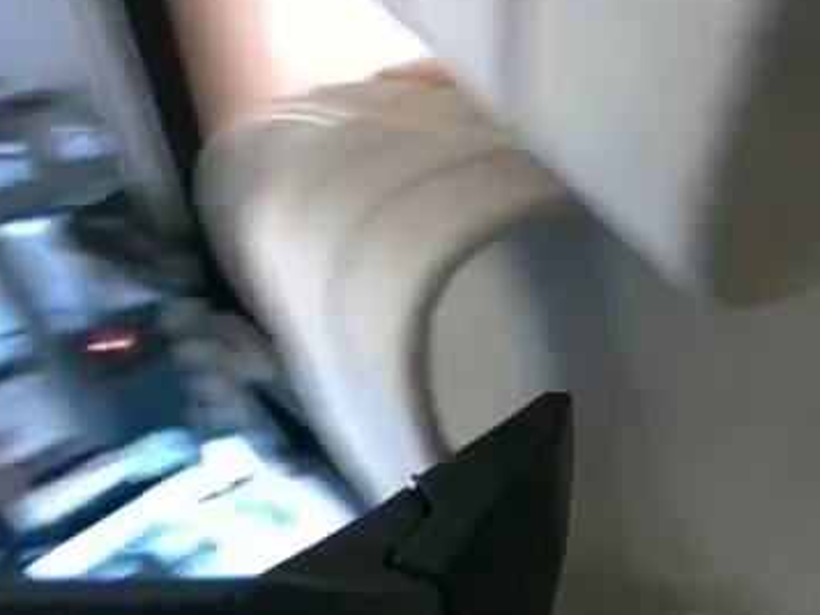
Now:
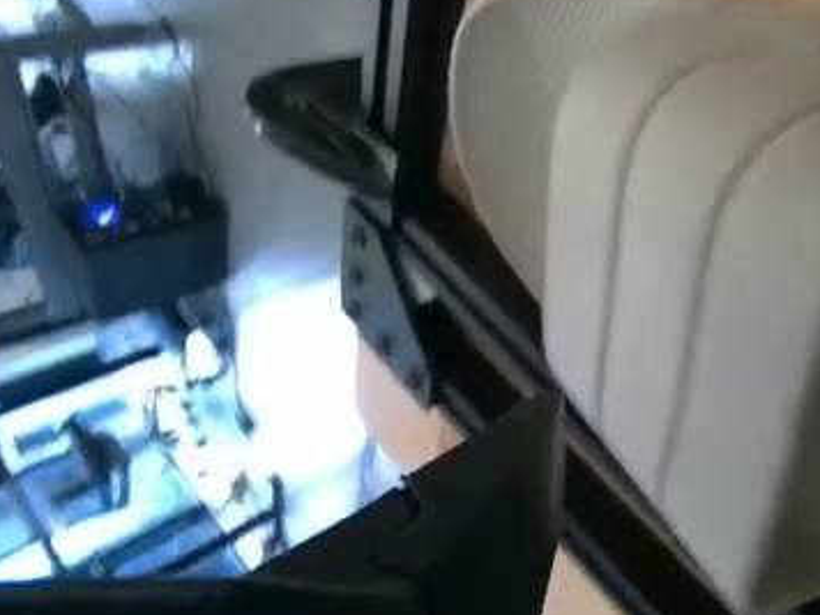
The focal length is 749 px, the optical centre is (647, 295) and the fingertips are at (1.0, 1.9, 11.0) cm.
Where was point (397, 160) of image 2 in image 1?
[185, 262]
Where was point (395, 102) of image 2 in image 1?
[168, 213]
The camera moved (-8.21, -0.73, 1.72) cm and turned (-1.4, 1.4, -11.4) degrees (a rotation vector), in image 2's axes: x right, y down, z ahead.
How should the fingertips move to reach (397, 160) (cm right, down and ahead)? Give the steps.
In image 1: (185, 262)
Lens distortion: small
With the camera's turn undone = (185, 262) rotated by (1.4, -1.4, 11.4) degrees = (176, 149)
Parallax in x = 176 - 397 = -221 px
Pixels from centre = 176 - 647 = -471 px
Depth = (focal length * move right - pixels from centre * move ahead) / parallax = (749 * (-8.21) - (-471) * 1.72) / (-221) = (-6149.29 - (-810.12)) / (-221) = -5339.17 / (-221) = 24.2 cm
Right of the camera = (x - centre x) * depth / focal length = (397 - 647) * 24.2 / 749 = -8.1 cm
Down from the camera = (y - centre y) * depth / focal length = (160 - 295) * 24.2 / 749 = -4.4 cm
Offset = (right, down, depth) - fingertips = (-8.1, -4.4, 24.2) - (1.0, 1.9, 11.0) = (-9.1, -6.3, 13.2) cm
Between the fingers? no
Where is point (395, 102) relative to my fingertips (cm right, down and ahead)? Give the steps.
In image 1: (168, 213)
Lens distortion: small
With the camera's turn undone = (168, 213) rotated by (1.4, -1.4, 11.4) degrees = (168, 96)
Parallax in x = 168 - 395 = -227 px
Pixels from centre = 168 - 647 = -479 px
Depth = (focal length * move right - pixels from centre * move ahead) / parallax = (749 * (-8.21) - (-479) * 1.72) / (-227) = (-6149.29 - (-823.88)) / (-227) = -5325.41 / (-227) = 23.5 cm
Right of the camera = (x - centre x) * depth / focal length = (395 - 647) * 23.5 / 749 = -7.9 cm
Down from the camera = (y - centre y) * depth / focal length = (102 - 295) * 23.5 / 749 = -6.1 cm
Offset = (right, down, depth) - fingertips = (-7.9, -6.1, 23.5) - (1.0, 1.9, 11.0) = (-8.9, -8.0, 12.5) cm
Between the fingers? no
